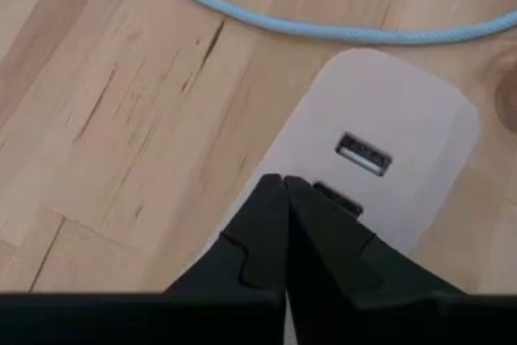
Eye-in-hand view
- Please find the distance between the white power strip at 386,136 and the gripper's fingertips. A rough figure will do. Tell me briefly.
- Straight-line range from the fingertips to the white power strip at 386,136: 4 cm.
